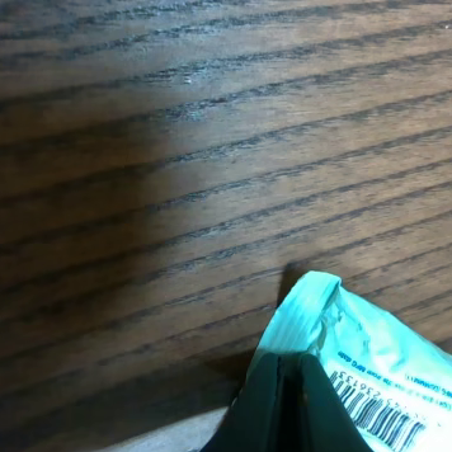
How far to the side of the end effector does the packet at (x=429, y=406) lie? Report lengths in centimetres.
right: 3.4cm
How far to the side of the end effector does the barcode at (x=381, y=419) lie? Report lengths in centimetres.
right: 2.2cm
